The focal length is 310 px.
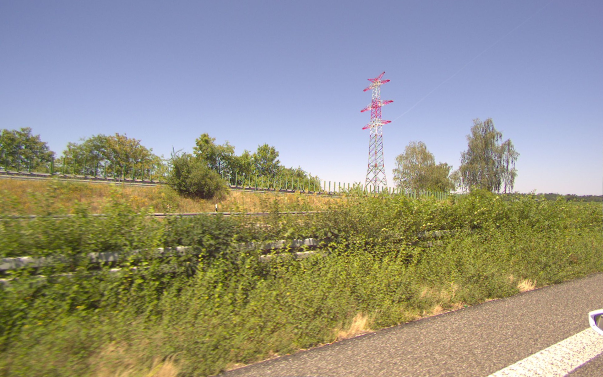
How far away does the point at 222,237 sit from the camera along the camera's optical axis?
3.94 metres

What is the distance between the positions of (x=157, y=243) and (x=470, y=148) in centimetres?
5589

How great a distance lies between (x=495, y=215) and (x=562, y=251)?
5.08ft

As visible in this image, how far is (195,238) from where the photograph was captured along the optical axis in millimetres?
3853

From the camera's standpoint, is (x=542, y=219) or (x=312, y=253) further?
(x=542, y=219)

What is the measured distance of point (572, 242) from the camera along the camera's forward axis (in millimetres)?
7041

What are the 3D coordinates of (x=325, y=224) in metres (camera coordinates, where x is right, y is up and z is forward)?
(0.34, -0.50, 4.87)

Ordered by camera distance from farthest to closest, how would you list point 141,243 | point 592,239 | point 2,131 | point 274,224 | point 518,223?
point 2,131, point 592,239, point 518,223, point 274,224, point 141,243

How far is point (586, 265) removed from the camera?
6.34 m

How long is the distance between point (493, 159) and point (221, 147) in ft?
150

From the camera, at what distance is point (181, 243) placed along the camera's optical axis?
379 centimetres

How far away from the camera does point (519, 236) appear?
20.3 ft

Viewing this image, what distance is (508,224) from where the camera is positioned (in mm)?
6684

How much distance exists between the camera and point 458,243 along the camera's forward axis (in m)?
5.70

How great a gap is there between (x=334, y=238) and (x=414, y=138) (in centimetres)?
5382

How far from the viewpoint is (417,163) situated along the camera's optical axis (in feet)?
175

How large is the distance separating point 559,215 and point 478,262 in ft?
17.3

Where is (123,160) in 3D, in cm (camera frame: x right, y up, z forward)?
(-1839, 299, 3162)

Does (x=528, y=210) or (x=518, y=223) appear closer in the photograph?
(x=518, y=223)

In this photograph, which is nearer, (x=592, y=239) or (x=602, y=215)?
(x=592, y=239)

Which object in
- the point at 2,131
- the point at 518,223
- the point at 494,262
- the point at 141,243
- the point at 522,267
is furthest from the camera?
the point at 2,131

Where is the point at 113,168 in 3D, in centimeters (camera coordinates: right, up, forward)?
(-1918, 212, 3109)

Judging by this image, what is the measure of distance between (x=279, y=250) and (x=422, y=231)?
109 inches
